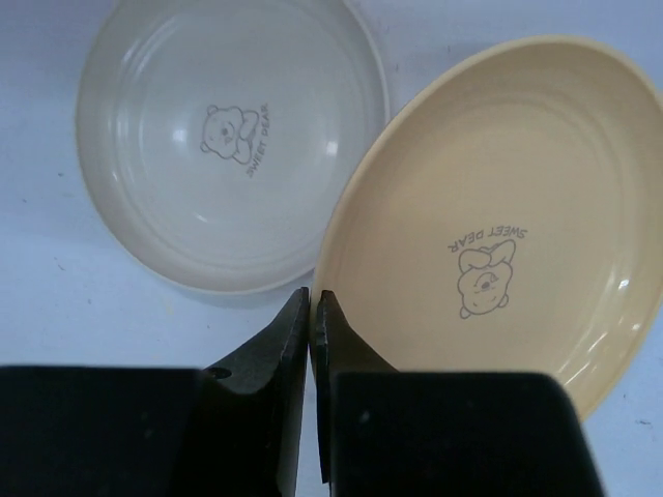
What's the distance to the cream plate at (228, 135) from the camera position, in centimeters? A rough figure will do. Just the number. 25
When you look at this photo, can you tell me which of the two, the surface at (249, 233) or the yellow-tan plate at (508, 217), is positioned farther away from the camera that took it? surface at (249, 233)
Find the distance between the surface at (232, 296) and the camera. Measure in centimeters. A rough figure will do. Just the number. 27
